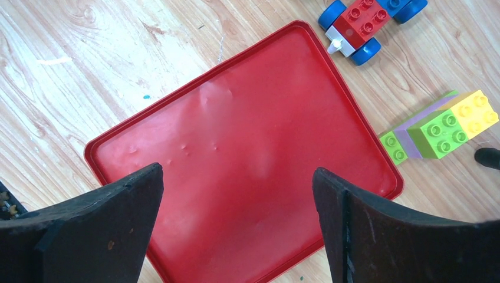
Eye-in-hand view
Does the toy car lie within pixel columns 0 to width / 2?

No.

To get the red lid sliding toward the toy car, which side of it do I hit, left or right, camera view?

Left.

